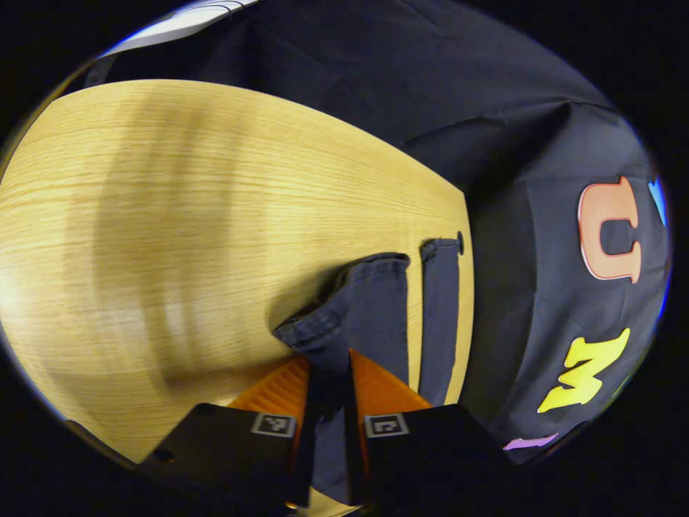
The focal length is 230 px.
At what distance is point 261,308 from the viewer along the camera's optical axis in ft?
0.40

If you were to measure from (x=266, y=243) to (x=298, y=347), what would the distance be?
7.2cm

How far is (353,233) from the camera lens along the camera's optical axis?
0.18 meters

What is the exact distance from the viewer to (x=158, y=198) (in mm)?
81

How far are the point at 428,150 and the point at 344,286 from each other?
0.65 m

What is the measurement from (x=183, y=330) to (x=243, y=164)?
0.11 meters

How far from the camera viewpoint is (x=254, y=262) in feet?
0.40

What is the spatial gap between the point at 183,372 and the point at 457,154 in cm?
74.1

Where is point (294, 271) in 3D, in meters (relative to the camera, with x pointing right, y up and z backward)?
(-0.031, -0.009, -0.140)

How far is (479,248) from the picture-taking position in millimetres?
542

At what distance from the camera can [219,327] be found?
0.10m

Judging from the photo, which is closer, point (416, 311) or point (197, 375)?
point (197, 375)

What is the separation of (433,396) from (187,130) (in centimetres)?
48.9

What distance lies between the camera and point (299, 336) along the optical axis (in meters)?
0.13

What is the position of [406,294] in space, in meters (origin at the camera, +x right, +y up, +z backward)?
(0.065, -0.042, -0.230)

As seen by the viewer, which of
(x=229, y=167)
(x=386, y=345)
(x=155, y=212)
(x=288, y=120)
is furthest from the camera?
(x=386, y=345)

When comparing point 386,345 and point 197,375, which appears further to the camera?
point 386,345

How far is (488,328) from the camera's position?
52.3cm

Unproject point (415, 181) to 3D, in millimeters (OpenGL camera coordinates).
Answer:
(98, 119, -286)

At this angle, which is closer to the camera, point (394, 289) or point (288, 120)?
point (288, 120)

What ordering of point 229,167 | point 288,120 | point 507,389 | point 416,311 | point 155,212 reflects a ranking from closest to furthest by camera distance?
point 155,212
point 229,167
point 288,120
point 416,311
point 507,389

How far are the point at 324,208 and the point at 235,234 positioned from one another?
7.1cm

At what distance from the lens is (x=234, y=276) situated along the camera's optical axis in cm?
11.1
